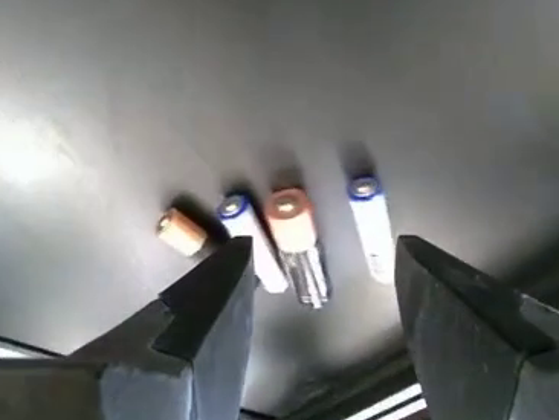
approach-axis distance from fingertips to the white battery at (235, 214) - 1.7 inches
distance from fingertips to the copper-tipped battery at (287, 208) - 1.8 inches
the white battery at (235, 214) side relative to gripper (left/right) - left
